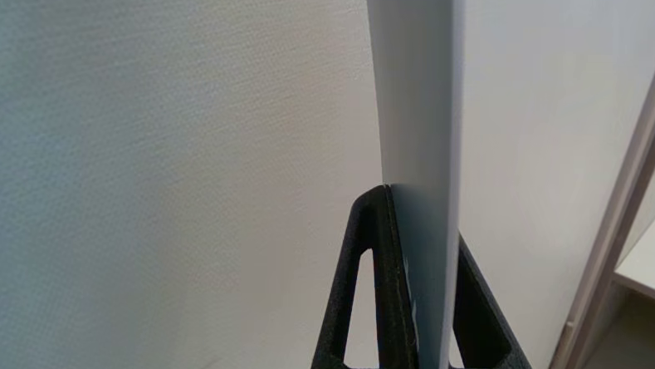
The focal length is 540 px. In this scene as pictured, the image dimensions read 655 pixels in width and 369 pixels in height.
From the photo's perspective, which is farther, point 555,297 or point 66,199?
point 555,297

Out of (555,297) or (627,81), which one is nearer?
(627,81)

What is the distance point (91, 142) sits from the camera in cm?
14.9

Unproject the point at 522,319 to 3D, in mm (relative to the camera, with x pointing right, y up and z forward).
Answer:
(230, -159, 618)

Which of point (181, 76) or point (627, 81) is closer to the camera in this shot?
point (181, 76)

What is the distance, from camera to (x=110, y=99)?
149 mm

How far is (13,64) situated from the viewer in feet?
0.421

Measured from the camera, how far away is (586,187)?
640 millimetres

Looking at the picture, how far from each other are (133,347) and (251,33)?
11.3 cm

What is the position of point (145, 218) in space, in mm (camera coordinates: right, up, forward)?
(-57, -11, 171)

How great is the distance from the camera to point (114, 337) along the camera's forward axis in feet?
0.578

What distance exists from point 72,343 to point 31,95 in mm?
77

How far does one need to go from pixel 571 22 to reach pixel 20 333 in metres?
0.398

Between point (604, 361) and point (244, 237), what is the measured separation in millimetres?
1083

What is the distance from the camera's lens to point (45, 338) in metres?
0.157

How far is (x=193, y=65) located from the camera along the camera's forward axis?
6.50 inches

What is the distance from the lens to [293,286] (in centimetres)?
24.4

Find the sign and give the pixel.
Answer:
[417, 71]
